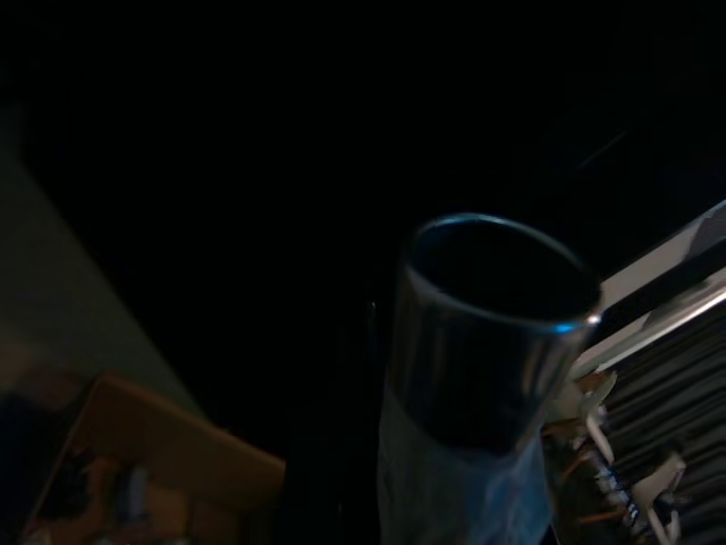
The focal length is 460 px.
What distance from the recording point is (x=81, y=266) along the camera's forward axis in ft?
2.925

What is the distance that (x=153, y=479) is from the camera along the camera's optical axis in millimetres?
738

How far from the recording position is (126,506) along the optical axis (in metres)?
0.664

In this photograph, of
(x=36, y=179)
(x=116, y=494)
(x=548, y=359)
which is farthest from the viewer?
(x=36, y=179)

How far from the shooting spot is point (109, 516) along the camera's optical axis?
2.144 ft

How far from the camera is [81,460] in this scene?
2.052 ft

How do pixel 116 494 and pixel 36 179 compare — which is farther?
pixel 36 179

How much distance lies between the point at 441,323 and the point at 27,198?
104.4 cm

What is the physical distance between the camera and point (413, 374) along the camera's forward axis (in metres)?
0.085

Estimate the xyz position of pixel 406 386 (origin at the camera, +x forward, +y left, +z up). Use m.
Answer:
(0.087, -0.009, -0.021)

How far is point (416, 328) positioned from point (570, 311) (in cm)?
3.4

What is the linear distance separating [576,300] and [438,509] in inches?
1.97

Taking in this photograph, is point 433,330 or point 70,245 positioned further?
point 70,245

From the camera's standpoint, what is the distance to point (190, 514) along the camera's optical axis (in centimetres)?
75.8

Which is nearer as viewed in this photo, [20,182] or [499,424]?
[499,424]

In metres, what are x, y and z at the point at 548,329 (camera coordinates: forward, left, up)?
(0.073, -0.030, -0.009)

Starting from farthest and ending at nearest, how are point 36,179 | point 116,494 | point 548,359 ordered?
point 36,179 > point 116,494 > point 548,359

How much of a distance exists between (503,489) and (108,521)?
754mm

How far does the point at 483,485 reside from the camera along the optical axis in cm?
8.6

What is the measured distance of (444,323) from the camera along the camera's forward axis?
0.252ft

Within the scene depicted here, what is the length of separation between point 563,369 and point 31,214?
40.69 inches

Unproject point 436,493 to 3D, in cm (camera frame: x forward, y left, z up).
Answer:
(8.9, -1.5, -4.3)

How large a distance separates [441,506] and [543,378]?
33mm
